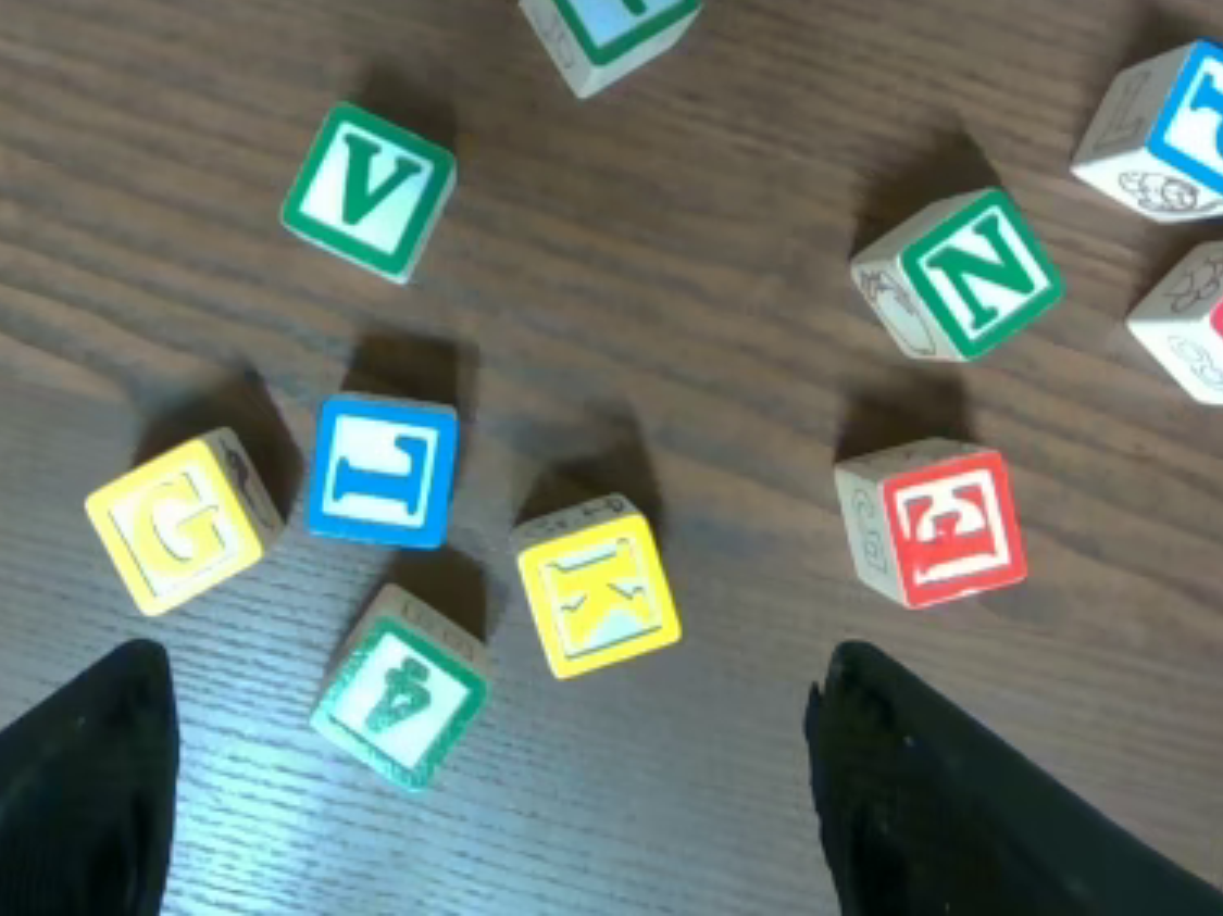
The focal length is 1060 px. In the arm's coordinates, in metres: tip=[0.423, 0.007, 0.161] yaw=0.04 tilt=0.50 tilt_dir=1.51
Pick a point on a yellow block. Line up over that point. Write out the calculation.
Yellow block: at (591, 572)
Spot straight below the gripper: (447, 510)
Gap right in the image ≈ 0.032 m
Gap up in the image ≈ -0.013 m
Image right, in the arm's axes = (cos(yaw), sin(yaw)) = (cos(0.04), sin(0.04)) = (0.999, 0.040)
Image up, in the arm's axes = (-sin(yaw), cos(yaw)) = (-0.040, 0.999)
Move = gap right × image right + gap up × image up = 0.032 × (0.999, 0.040) + (-0.013) × (-0.040, 0.999) = (0.032, -0.012) m
Goal = tip + move = (0.423, 0.007) + (0.032, -0.012) = (0.455, -0.005) m
Distance to move = √(0.032² + (-0.012)²) = 0.034 m
Already lined up (within 0.02 m)? 0.034 ≥ 0.02, so no
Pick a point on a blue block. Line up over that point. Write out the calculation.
Blue block: at (389, 441)
Spot straight below the gripper: (447, 510)
Gap right in the image ≈ -0.012 m
Gap up in the image ≈ 0.016 m
Image right, in the arm's axes = (cos(yaw), sin(yaw)) = (cos(0.04), sin(0.04)) = (0.999, 0.040)
Image up, in the arm's axes = (-sin(yaw), cos(yaw)) = (-0.040, 0.999)
Move = gap right × image right + gap up × image up = -0.012 × (0.999, 0.040) + 0.016 × (-0.040, 0.999) = (-0.013, 0.016) m
Goal = tip + move = (0.423, 0.007) + (-0.013, 0.016) = (0.410, 0.023) m
Distance to move = √((-0.013)² + 0.016²) = 0.021 m
Already lined up (within 0.02 m)? 0.021 ≥ 0.02, so no
